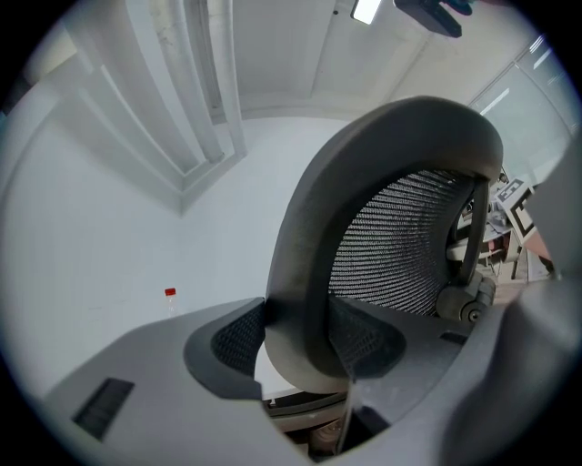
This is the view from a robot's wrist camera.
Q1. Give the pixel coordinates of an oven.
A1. The camera can't see the oven from here.

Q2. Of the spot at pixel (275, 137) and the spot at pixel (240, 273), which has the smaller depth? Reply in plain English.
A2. Of the spot at pixel (275, 137) and the spot at pixel (240, 273), the camera is closer to the spot at pixel (240, 273).

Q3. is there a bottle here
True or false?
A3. True

